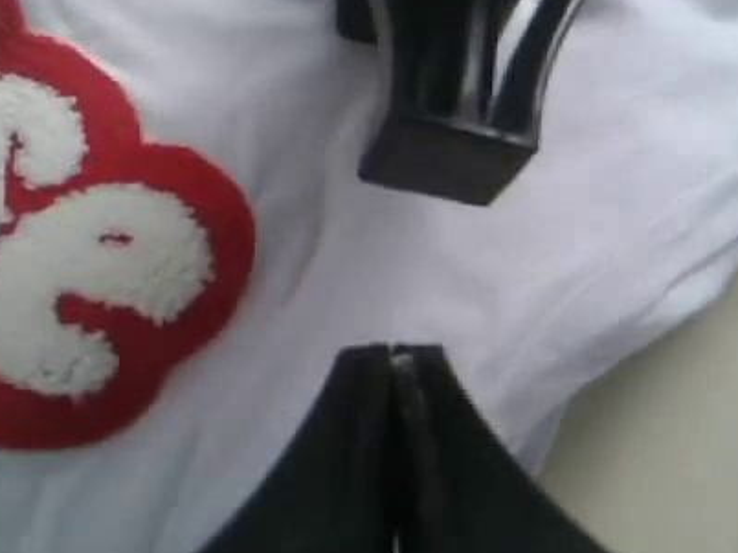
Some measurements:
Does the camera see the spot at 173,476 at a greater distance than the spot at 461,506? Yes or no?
yes

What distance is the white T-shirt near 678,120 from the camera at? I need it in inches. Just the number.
9

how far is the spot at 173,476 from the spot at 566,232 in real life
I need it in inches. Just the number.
4

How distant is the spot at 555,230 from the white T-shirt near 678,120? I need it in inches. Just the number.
2

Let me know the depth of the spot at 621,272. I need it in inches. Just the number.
9

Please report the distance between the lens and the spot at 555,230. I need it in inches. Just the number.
9

